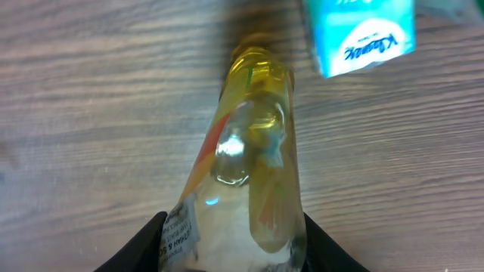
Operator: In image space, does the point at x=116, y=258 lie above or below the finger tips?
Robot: below
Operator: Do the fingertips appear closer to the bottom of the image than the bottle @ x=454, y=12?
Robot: yes
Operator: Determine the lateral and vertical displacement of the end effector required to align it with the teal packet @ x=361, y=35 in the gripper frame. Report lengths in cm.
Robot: right: 6.7; up: 6.5
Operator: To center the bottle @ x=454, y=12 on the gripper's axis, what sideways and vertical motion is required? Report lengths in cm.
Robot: right: 13.0; up: 7.7
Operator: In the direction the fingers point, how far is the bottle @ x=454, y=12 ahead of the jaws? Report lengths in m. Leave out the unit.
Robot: 0.095
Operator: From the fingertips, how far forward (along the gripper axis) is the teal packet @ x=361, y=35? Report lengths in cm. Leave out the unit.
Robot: 7.4
